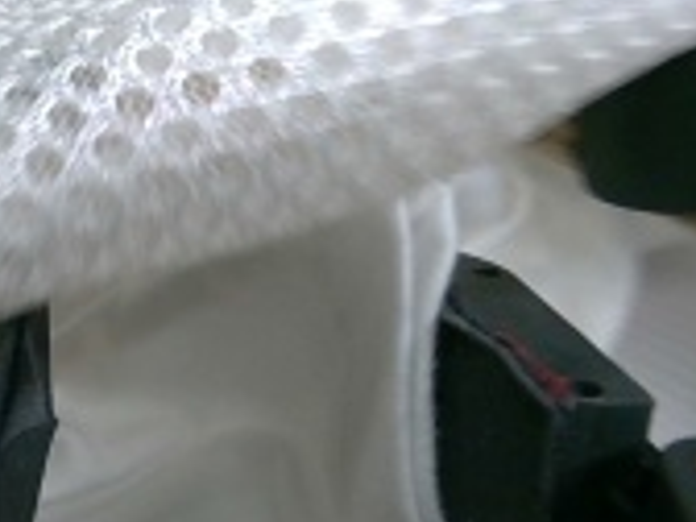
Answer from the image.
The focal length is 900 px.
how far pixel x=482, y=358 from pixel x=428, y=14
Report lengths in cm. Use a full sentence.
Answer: The straight-line distance between pixel x=482, y=358 and pixel x=428, y=14 is 3.1 cm.
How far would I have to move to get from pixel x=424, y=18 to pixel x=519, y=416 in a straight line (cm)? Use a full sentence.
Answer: Measured in 3D, the distance from pixel x=424, y=18 to pixel x=519, y=416 is 3.4 cm.
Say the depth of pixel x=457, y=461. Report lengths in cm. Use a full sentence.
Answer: Pixel x=457, y=461 sits 9.0 cm from the camera.
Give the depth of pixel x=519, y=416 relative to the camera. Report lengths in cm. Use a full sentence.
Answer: From where the picture was taken, pixel x=519, y=416 is about 7.9 cm away.
